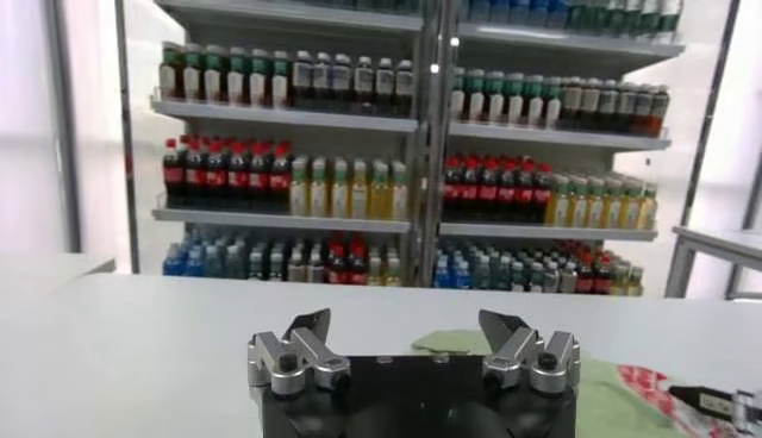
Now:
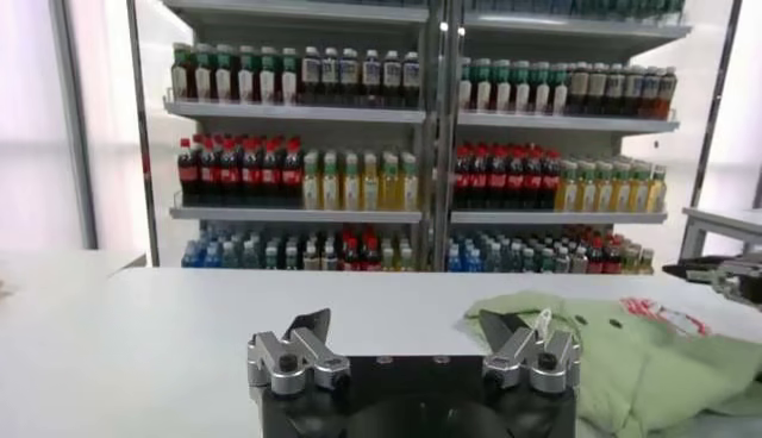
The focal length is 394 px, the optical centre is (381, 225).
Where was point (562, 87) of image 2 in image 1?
[555, 101]
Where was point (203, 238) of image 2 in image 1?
[186, 241]
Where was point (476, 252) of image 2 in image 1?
[465, 264]
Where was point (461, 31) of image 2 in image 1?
[454, 41]
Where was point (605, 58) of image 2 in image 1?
[598, 74]
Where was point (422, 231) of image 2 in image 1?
[410, 241]
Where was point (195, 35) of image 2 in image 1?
[187, 34]
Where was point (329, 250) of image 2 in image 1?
[315, 258]
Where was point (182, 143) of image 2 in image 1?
[168, 143]
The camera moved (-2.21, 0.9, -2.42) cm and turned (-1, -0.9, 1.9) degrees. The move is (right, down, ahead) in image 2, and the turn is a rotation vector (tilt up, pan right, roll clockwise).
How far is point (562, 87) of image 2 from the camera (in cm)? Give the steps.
Same point in image 1: (555, 101)
Lens distortion: small
Without the rotation = (555, 101) rotated by (1, 0.9, -1.9) degrees = (559, 87)
Disparity in x = 559 - 562 = -3 px, too small to triangulate
Depth ≈ 142.7 cm
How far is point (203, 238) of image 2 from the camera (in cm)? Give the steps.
Same point in image 1: (186, 241)
Lens distortion: small
Without the rotation = (186, 241) rotated by (1, 0.9, -1.9) degrees = (194, 240)
Disparity in x = 194 - 203 = -9 px, too small to triangulate
Depth ≈ 154.6 cm
